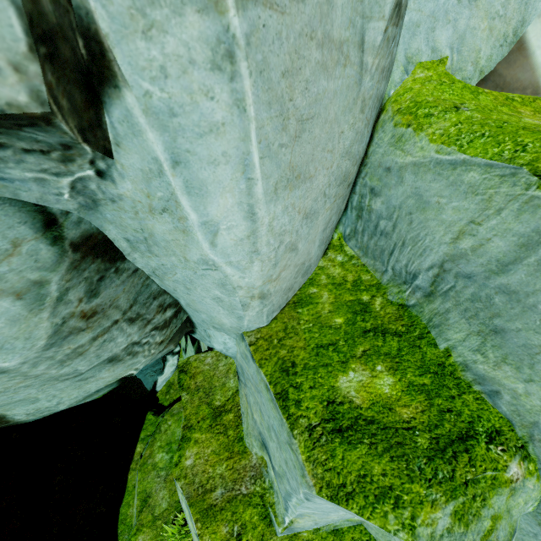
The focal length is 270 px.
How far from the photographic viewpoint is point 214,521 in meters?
1.82

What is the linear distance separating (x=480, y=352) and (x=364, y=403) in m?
0.55

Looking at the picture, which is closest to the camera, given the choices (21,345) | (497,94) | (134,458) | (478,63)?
(21,345)

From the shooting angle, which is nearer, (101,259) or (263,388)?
(101,259)

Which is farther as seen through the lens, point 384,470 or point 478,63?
point 478,63

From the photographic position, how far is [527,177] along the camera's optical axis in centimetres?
97

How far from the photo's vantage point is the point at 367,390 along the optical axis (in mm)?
1255

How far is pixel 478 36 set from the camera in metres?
1.48

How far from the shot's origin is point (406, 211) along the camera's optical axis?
1402 millimetres

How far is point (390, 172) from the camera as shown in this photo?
4.68 feet

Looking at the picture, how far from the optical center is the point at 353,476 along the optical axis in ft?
3.51

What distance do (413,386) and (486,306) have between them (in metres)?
0.47

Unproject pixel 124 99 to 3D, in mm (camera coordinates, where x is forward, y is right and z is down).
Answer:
(722, -389, -457)

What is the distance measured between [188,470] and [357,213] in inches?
90.1

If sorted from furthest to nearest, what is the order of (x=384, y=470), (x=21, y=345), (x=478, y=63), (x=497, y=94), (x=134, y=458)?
(x=134, y=458) → (x=478, y=63) → (x=497, y=94) → (x=384, y=470) → (x=21, y=345)

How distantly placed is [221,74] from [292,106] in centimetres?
29

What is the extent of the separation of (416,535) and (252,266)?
1.16m

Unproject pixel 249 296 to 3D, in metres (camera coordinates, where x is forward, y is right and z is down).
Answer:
(1.29, -0.10, 0.12)

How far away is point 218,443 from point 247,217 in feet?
6.52

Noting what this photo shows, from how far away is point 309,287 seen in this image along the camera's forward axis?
68.1 inches

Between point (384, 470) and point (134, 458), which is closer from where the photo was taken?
point (384, 470)

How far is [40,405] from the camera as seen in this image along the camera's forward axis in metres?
1.42

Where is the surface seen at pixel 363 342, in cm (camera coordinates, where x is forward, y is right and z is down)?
(142, 49, 38)
